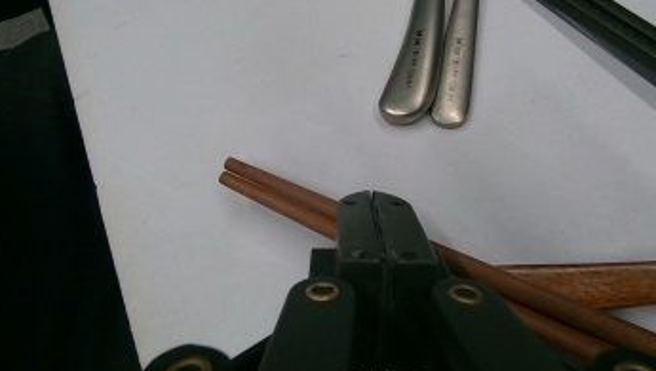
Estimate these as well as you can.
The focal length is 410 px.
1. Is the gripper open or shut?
The gripper's jaws are shut or nearly shut.
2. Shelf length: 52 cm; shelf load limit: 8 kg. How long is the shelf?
The shelf is 52 cm long.
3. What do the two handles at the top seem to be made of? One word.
Metal
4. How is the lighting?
Rather dim and uneven
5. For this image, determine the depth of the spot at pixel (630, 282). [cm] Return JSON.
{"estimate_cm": 10.2}
